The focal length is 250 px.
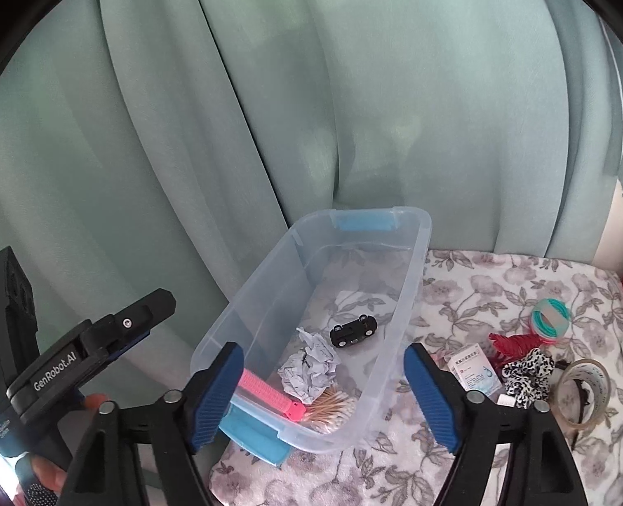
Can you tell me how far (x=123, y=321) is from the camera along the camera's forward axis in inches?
4.21

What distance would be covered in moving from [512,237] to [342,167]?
310 mm

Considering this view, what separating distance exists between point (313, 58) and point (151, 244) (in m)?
0.35

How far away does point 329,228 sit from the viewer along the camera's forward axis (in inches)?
15.76

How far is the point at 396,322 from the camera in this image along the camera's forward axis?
0.20 meters

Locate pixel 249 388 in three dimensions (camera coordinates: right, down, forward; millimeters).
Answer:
(-74, 157, 259)

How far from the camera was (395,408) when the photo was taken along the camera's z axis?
0.875 feet

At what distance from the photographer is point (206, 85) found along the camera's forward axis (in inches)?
10.76

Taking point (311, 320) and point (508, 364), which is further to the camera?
point (311, 320)

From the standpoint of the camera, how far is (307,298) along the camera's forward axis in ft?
1.51

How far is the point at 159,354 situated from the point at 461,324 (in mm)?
434

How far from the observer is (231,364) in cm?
9.6

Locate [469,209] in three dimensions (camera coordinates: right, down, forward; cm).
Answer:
(25.0, -7.6, 34.5)

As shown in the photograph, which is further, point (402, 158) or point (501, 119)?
point (402, 158)

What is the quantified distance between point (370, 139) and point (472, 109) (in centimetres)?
14.8

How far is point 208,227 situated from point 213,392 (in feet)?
0.96

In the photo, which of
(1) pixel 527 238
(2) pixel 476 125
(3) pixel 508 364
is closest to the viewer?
(3) pixel 508 364

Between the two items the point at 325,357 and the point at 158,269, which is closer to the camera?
the point at 325,357

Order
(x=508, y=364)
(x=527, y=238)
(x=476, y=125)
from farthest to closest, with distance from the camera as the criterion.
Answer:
1. (x=527, y=238)
2. (x=476, y=125)
3. (x=508, y=364)

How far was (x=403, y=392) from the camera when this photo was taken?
0.919ft

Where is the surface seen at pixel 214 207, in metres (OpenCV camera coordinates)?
(-0.140, -0.068, 0.344)

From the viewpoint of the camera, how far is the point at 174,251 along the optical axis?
34.2cm

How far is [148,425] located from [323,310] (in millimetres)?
409
